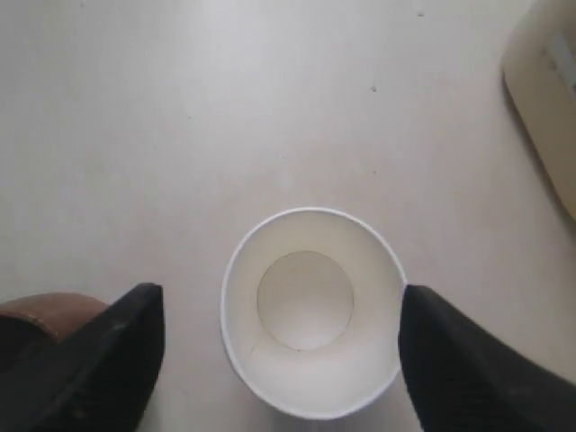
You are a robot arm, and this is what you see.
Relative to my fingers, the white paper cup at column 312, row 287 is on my right.
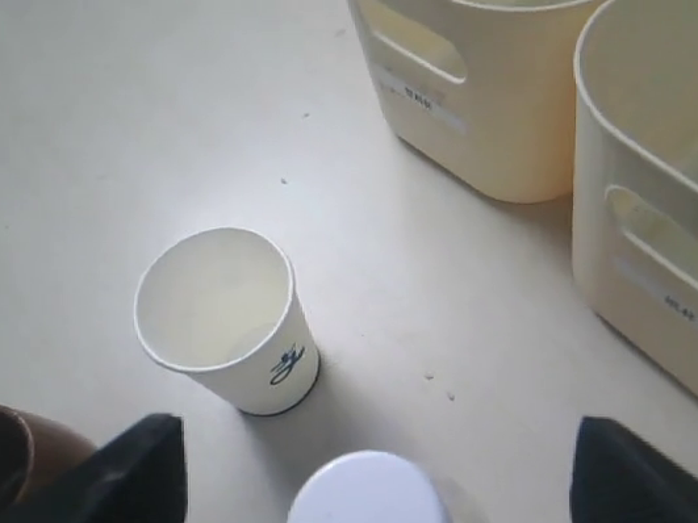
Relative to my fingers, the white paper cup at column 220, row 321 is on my left.
